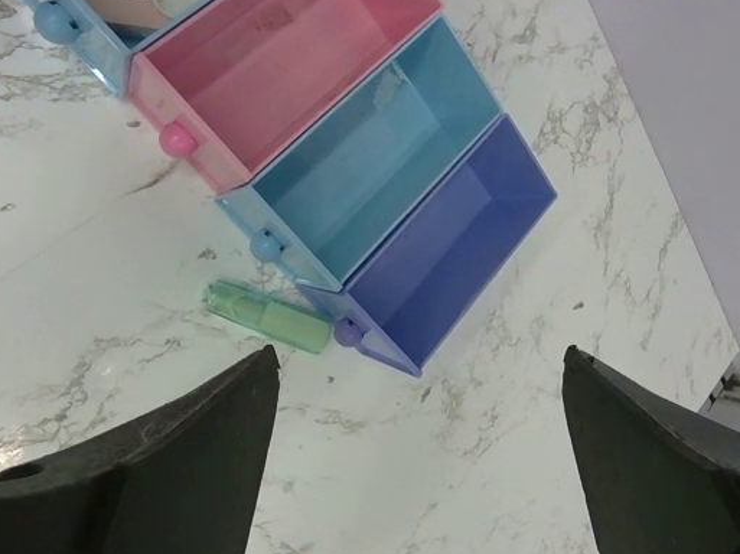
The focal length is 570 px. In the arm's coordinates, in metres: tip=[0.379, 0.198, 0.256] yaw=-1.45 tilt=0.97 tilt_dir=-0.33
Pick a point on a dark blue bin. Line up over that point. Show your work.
Dark blue bin: at (410, 293)
Spot straight below the gripper: (219, 312)
Error right in the picture ≈ 0.139 m
Error up in the picture ≈ 0.007 m
Picture right, in the arm's axes = (cos(yaw), sin(yaw)) = (cos(-1.45), sin(-1.45)) = (0.121, -0.993)
Picture up, in the arm's axes = (-sin(yaw), cos(yaw)) = (0.993, 0.121)
Move = error right × picture right + error up × picture up = 0.139 × (0.121, -0.993) + 0.007 × (0.993, 0.121) = (0.024, -0.137) m
Goal = tip + move = (0.379, 0.198) + (0.024, -0.137) = (0.403, 0.061) m
Length of the move = √(0.024² + (-0.137)²) = 0.139 m
Lined up before the move (within 0.02 m)? 0.139 ≥ 0.02, so no
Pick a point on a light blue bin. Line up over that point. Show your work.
Light blue bin: at (328, 202)
Spot straight below the gripper: (219, 312)
Error right in the picture ≈ 0.073 m
Error up in the picture ≈ 0.071 m
Picture right, in the arm's axes = (cos(yaw), sin(yaw)) = (cos(-1.45), sin(-1.45)) = (0.121, -0.993)
Picture up, in the arm's axes = (-sin(yaw), cos(yaw)) = (0.993, 0.121)
Move = error right × picture right + error up × picture up = 0.073 × (0.121, -0.993) + 0.071 × (0.993, 0.121) = (0.079, -0.064) m
Goal = tip + move = (0.379, 0.198) + (0.079, -0.064) = (0.458, 0.134) m
Length of the move = √(0.079² + (-0.064)²) = 0.102 m
Lined up before the move (within 0.02 m)? 0.102 ≥ 0.02, so no
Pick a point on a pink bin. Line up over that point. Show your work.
Pink bin: at (244, 77)
Spot straight below the gripper: (219, 312)
Error right in the picture ≈ 0.018 m
Error up in the picture ≈ 0.146 m
Picture right, in the arm's axes = (cos(yaw), sin(yaw)) = (cos(-1.45), sin(-1.45)) = (0.121, -0.993)
Picture up, in the arm's axes = (-sin(yaw), cos(yaw)) = (0.993, 0.121)
Move = error right × picture right + error up × picture up = 0.018 × (0.121, -0.993) + 0.146 × (0.993, 0.121) = (0.147, 0.000) m
Goal = tip + move = (0.379, 0.198) + (0.147, 0.000) = (0.526, 0.198) m
Length of the move = √(0.147² + 0.000²) = 0.147 m
Lined up before the move (within 0.02 m)? 0.147 ≥ 0.02, so no
